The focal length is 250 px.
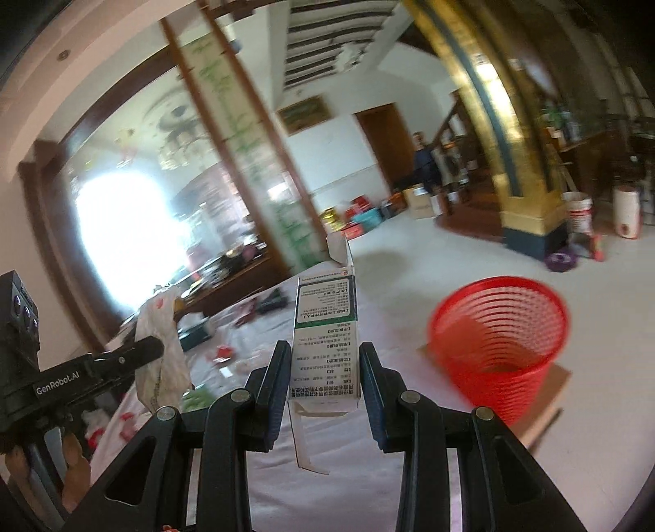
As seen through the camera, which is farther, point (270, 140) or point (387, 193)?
point (387, 193)

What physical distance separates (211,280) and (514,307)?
118.6cm

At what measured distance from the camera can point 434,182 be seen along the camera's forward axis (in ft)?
8.65

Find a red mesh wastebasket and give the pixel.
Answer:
[497,347]

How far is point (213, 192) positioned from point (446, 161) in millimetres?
2797

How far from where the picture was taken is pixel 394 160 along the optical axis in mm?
4489

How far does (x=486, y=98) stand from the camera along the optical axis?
3.585 feet

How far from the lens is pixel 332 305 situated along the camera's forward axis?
0.391 feet

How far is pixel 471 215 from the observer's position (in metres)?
2.38

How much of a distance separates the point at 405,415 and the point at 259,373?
0.06m

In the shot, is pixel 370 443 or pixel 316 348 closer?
pixel 316 348

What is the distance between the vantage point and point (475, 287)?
0.35 meters

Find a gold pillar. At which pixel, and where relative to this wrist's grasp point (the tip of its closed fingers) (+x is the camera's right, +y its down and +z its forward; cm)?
[520, 164], offset (136.6, -86.0, 106.1)

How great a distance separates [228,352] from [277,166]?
94.6cm

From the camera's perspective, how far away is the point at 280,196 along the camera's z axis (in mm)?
1206

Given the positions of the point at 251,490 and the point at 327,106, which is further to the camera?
the point at 327,106

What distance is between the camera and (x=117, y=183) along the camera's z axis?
156.5 centimetres

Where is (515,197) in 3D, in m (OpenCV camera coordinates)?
(1.454, -0.648, 1.406)

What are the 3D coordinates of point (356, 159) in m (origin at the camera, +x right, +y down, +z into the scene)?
(0.646, -2.372, 4.398)
